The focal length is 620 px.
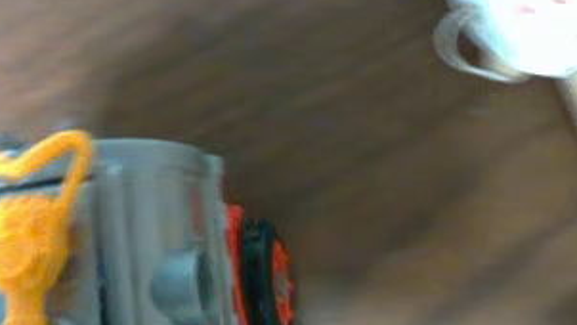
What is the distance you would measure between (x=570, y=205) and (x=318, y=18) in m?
0.088

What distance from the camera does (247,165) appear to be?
0.176 metres

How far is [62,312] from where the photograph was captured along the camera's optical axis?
10.3 centimetres

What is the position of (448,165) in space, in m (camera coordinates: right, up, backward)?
(0.044, -0.001, -0.169)

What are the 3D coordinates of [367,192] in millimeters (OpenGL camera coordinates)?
(22, -8, -170)

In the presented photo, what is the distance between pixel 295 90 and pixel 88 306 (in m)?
0.092

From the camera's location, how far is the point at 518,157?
0.167 metres

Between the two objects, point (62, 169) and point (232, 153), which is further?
point (232, 153)

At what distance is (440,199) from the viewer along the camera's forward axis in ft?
0.549

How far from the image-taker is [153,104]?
18.2 centimetres

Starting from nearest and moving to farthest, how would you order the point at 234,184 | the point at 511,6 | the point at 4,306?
the point at 4,306 → the point at 511,6 → the point at 234,184

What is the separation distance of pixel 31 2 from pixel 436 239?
0.134 meters

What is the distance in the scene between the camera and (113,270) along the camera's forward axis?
0.108m

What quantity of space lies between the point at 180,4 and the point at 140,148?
84 mm

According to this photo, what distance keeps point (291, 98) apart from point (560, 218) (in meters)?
0.082

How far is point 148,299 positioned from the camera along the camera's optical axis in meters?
0.109

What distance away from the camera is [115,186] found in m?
0.112

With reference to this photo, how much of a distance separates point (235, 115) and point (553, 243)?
0.095 meters

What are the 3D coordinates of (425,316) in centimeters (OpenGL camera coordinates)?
(3.7, -4.1, -16.2)

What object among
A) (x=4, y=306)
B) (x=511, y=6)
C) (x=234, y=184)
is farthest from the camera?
(x=234, y=184)

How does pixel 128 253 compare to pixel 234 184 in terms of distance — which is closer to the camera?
pixel 128 253

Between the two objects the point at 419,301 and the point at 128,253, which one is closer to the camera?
the point at 128,253

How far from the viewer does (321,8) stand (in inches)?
7.15
